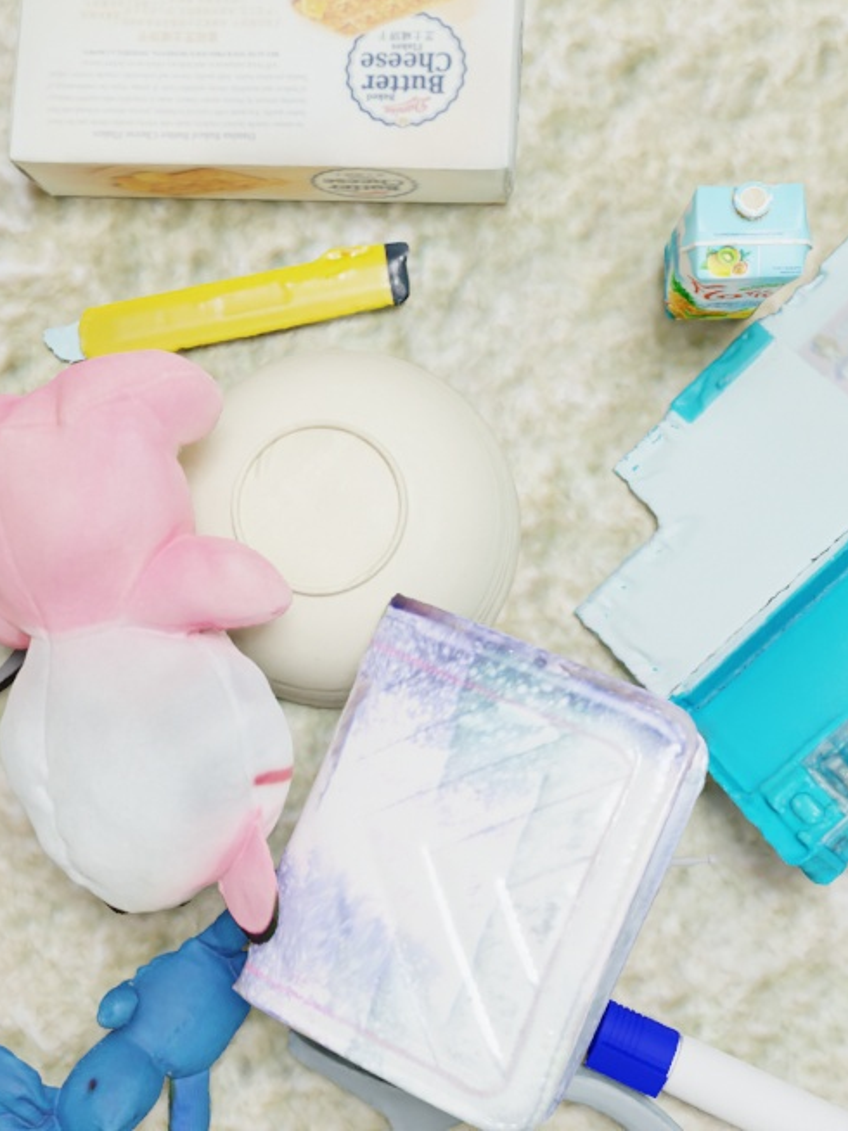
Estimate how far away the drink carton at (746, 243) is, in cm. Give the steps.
Endpoints: (664, 249), (811, 248)
Real span: about 5.5 cm
Span in the image = sqrt((811 - 664)^2 + (249 - 248)^2) = 147 px
Focal length: about 1590 px
Distance = focal length * real span / span in the image = 1590 * 5.5 / 147 = 59.5 cm
